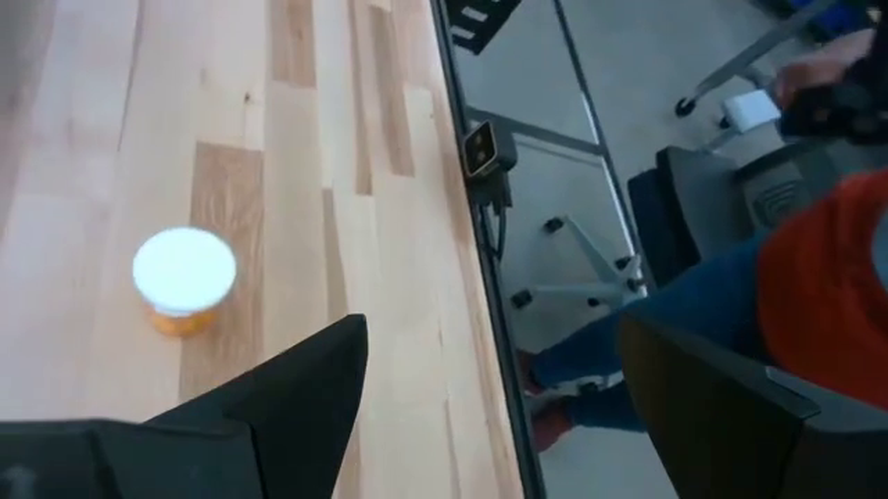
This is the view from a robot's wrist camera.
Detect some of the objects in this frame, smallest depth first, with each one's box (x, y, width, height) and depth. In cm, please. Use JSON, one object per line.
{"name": "orange pill bottle", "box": [132, 227, 104, 110], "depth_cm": 22.6}
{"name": "black control box", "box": [463, 121, 55, 61], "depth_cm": 41.6}
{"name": "black office chair", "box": [629, 140, 247, 146], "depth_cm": 121.3}

